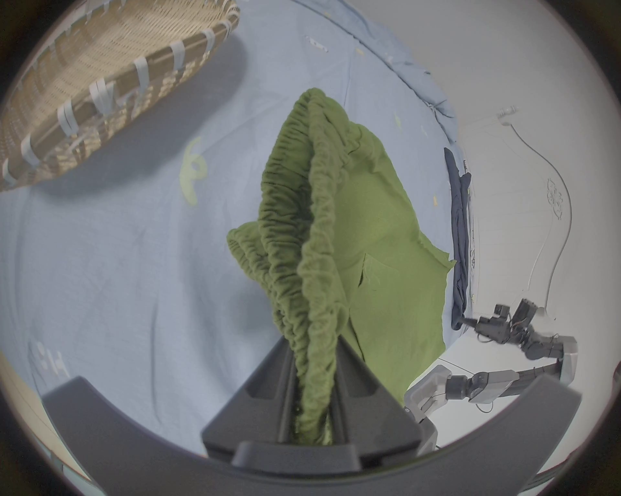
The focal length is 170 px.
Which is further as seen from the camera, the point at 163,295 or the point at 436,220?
the point at 436,220

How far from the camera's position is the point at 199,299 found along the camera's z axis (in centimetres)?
11.1

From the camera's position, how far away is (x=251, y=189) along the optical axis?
0.444 ft

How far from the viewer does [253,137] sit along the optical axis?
0.14m

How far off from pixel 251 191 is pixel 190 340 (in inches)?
5.25

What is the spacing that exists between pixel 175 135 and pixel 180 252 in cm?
9.9

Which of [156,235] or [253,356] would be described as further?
[253,356]

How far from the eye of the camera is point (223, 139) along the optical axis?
12.0 cm

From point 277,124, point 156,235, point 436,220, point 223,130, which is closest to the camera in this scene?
point 156,235

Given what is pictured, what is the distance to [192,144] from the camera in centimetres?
10.7

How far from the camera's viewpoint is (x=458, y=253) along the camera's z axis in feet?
1.56

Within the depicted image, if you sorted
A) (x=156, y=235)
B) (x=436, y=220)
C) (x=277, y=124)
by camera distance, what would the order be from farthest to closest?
(x=436, y=220) → (x=277, y=124) → (x=156, y=235)

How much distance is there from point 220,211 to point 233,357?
0.12m

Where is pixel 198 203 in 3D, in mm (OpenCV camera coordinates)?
(-86, -34, 112)

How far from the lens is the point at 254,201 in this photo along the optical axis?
0.14 meters

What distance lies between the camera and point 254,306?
0.13 metres

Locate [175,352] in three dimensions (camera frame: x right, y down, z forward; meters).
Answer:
(-0.107, 0.083, 0.096)

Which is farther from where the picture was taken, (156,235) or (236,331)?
(236,331)

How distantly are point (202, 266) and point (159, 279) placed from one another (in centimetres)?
3.5

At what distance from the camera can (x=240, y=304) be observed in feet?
0.42

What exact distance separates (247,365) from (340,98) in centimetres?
36.2

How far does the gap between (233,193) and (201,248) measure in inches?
2.00

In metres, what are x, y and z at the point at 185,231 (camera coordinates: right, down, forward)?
(-0.094, -0.012, 0.107)
